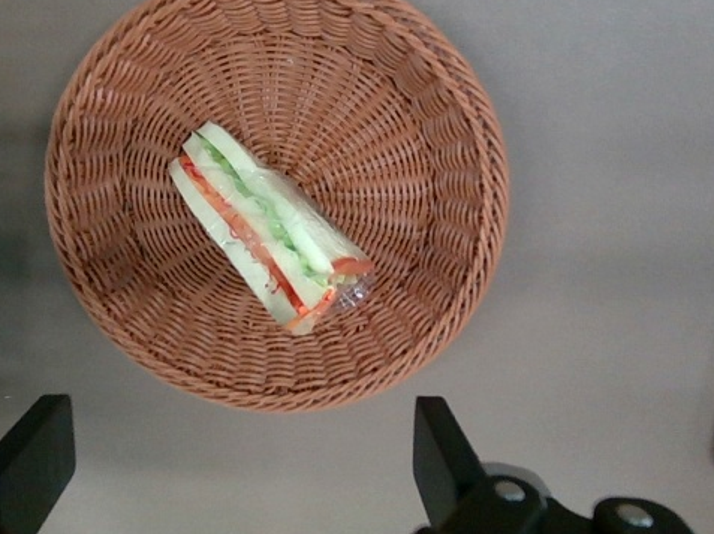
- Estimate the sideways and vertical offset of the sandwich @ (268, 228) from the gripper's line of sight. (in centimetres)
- Right 0.0 centimeters / up 2.0 centimeters.
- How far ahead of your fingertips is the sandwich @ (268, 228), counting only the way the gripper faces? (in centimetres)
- 16.6 centimeters.
